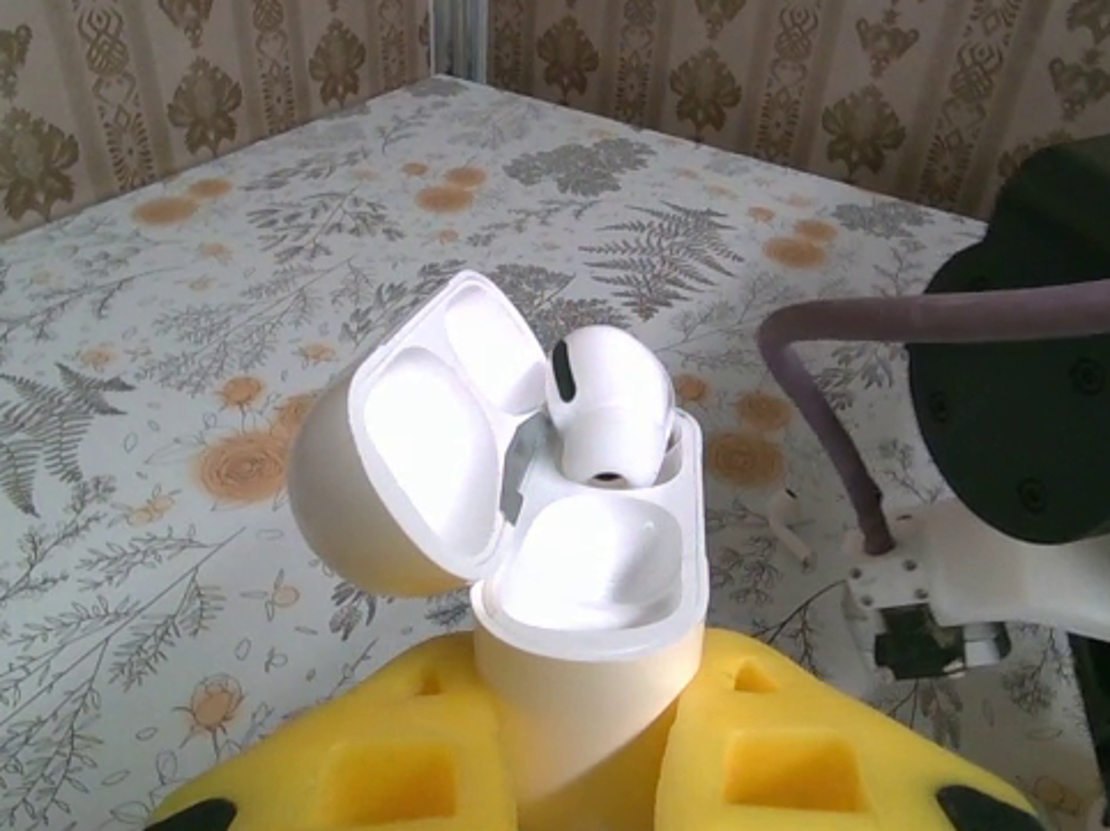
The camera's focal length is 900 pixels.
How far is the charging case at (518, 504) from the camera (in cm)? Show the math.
Actual span: about 4.2 cm
Edges: (390, 335), (671, 706)
Span in the image = sqrt((671 - 390)^2 + (706 - 335)^2) = 465 px
Distance from the camera = focal length * actual span / span in the image = 900 * 4.2 / 465 = 8.1 cm
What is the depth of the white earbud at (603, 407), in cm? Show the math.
Actual span: about 1.4 cm
Edges: (549, 407), (671, 407)
Span in the image = 671 - 549 = 122 px
Distance from the camera = focal length * actual span / span in the image = 900 * 1.4 / 122 = 10.3 cm
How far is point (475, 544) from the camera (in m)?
0.08
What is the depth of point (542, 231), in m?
0.59
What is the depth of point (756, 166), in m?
0.70
